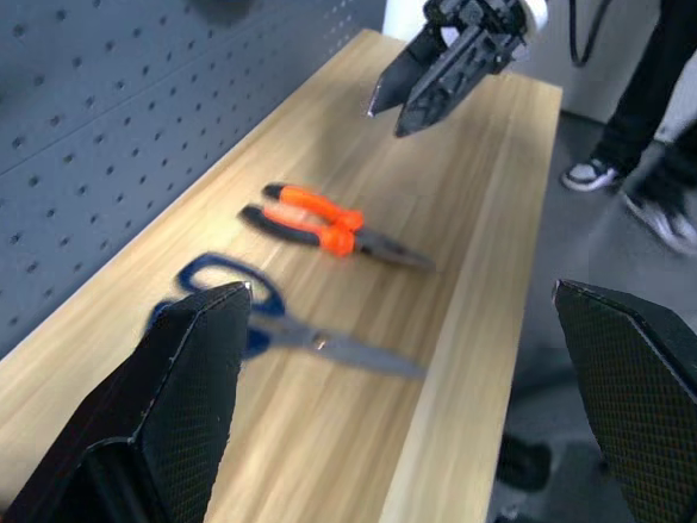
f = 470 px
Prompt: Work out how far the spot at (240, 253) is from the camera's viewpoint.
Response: Looks like 34.2 cm.

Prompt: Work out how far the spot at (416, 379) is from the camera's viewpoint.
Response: Looks like 28.7 cm.

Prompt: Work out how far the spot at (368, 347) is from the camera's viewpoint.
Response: Looks like 29.6 cm.

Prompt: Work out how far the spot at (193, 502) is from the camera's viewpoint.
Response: Looks like 7.2 cm.

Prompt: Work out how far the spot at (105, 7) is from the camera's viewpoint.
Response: Looks like 26.8 cm.

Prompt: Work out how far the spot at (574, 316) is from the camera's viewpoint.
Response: Looks like 9.6 cm.

